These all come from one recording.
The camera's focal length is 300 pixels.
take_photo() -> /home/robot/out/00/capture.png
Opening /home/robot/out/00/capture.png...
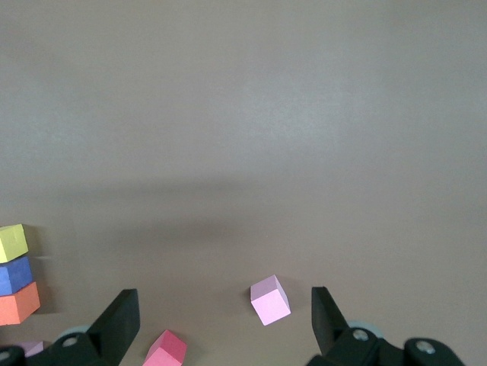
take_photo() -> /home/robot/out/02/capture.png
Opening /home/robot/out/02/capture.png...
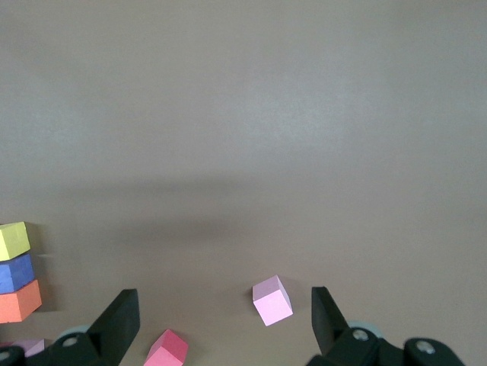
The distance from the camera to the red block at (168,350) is 597 millimeters.
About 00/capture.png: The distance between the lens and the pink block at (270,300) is 578 millimeters.
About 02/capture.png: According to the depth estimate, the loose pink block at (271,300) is 577 millimeters from the camera.
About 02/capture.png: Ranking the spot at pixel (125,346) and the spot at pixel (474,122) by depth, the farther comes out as the spot at pixel (474,122).
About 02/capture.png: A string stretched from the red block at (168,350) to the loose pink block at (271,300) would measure 239 millimeters.
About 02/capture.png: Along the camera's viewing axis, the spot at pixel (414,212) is 613 millimeters out.
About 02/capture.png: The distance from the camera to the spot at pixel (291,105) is 585 millimeters.
